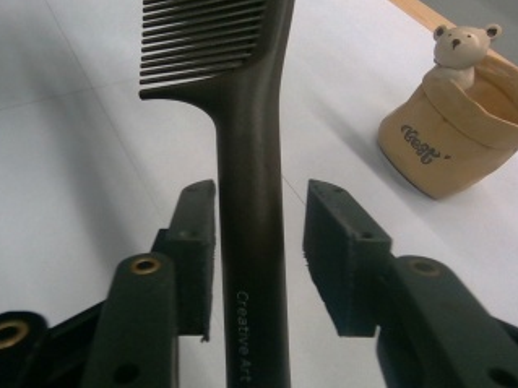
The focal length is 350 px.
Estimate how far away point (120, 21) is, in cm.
33.8
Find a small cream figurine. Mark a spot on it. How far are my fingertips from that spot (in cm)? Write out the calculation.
Where the fingertips would meet: at (256, 213), depth: about 11.2 cm
Small cream figurine: at (461, 46), depth: about 20.6 cm
Forward = object depth - fingertip depth = 20.6 - 11.2 = 9.4 cm
Right of the fingertips: about 12.9 cm
Down from the fingertips: about -9.3 cm
Straight-line distance = sqrt(forward^2 + right^2 + down^2) = sqrt(9.4^2 + 12.9^2 + (-9.3)^2) = 18.5 cm
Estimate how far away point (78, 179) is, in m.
0.231
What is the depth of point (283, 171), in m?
0.260
